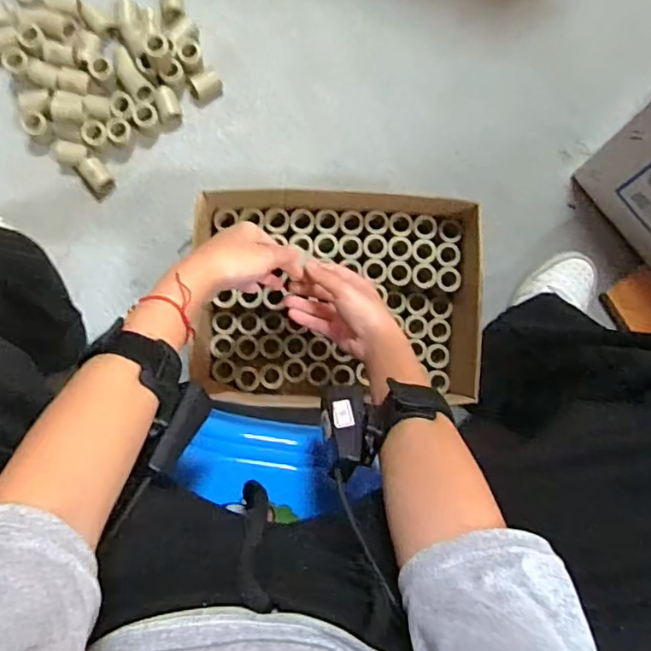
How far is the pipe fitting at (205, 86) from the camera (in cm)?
72.1
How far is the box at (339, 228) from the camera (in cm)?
64.7
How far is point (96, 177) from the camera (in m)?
0.693
